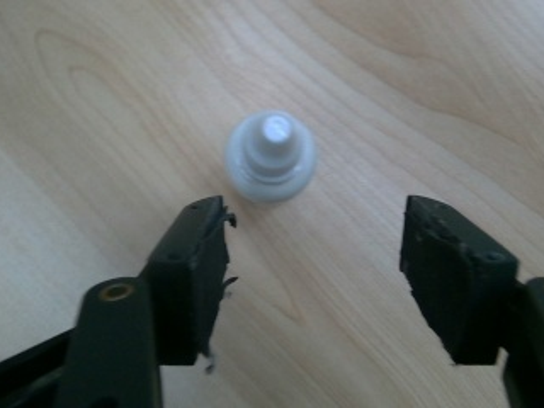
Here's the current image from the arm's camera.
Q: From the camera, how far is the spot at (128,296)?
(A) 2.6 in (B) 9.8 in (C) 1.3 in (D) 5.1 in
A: A
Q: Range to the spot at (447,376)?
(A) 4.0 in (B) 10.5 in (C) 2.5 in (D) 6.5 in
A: D
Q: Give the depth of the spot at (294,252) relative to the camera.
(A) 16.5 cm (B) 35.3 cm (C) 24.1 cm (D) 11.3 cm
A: A
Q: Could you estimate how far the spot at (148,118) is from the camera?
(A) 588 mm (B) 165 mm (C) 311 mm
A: B
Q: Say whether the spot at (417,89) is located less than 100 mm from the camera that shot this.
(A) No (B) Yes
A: A
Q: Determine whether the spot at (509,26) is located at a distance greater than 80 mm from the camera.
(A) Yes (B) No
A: A
